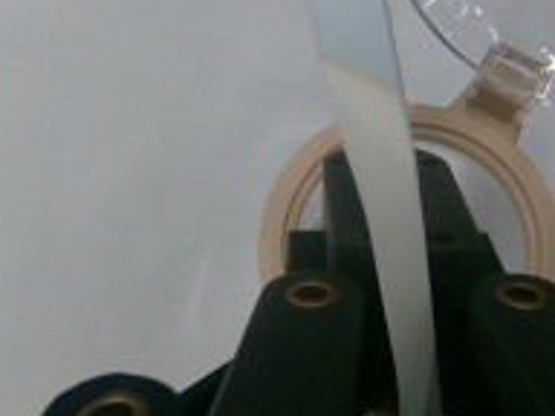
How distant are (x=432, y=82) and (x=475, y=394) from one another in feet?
0.690

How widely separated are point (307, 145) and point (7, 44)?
0.186 metres

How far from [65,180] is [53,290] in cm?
4.6

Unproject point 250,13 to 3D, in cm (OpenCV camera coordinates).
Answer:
(-1.1, -8.7, 28.3)

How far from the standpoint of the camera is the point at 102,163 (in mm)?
275

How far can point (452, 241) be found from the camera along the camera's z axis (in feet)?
0.305

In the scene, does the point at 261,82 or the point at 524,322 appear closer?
the point at 524,322

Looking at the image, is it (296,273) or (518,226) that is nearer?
(296,273)

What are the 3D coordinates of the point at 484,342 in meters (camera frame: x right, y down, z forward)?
(0.024, 0.016, 0.071)

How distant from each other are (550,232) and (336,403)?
4.58 inches

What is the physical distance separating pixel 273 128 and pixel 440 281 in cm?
18.9

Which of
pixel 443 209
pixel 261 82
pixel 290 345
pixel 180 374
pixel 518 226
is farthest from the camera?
pixel 261 82

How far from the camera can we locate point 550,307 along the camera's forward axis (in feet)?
0.243

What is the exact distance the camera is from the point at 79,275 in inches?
10.46

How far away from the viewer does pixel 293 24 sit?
27.9cm

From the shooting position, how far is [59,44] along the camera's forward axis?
0.289 m

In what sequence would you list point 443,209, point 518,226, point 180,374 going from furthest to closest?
point 180,374
point 518,226
point 443,209

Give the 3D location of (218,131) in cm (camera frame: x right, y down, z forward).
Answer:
(-2.4, -3.3, 27.2)

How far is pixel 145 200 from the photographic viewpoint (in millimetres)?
269

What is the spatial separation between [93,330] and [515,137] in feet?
0.593

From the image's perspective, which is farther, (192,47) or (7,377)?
(192,47)

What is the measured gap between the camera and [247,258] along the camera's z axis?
260mm

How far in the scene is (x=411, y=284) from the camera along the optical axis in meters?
0.086
